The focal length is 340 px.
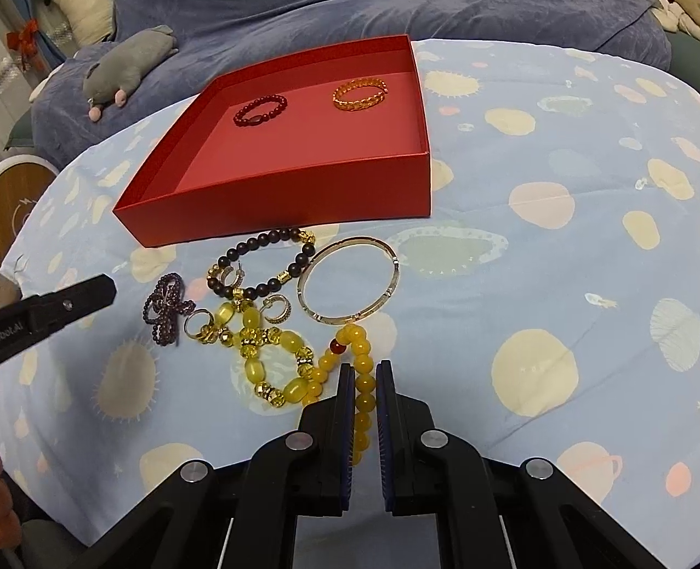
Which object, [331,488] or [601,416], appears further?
[601,416]

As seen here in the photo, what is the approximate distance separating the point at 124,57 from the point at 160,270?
1.109m

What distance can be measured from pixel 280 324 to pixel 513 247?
0.144m

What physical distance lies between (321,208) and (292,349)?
8.9 centimetres

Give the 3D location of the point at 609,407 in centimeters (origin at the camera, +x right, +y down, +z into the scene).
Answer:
(12.6, 6.0, 12.3)

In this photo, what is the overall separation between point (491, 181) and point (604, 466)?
192mm

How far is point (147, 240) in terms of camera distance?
0.250 m

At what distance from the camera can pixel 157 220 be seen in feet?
0.746

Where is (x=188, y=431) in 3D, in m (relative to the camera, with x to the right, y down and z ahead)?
(-0.095, 0.084, 0.168)

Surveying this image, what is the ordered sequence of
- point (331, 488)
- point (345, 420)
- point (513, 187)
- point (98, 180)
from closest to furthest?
1. point (331, 488)
2. point (345, 420)
3. point (513, 187)
4. point (98, 180)

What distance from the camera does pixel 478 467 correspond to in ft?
0.201

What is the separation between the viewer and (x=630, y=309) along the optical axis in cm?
14.5

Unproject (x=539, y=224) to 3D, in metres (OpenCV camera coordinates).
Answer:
(0.119, -0.038, 0.189)

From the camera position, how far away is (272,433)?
159 millimetres

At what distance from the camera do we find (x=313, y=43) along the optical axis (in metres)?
0.713

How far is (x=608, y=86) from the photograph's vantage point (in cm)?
26.9

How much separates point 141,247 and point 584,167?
0.378m

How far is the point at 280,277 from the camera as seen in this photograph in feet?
0.673

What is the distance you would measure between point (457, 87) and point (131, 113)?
1029 mm

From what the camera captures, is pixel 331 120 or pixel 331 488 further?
pixel 331 120

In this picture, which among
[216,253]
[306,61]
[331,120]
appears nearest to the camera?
[216,253]

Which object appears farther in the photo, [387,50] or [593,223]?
[387,50]

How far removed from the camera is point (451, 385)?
0.153 meters
